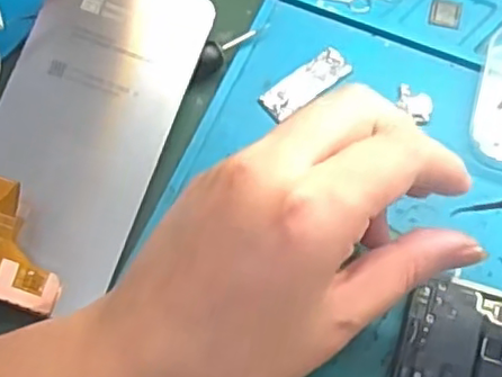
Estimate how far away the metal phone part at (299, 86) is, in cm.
31.2
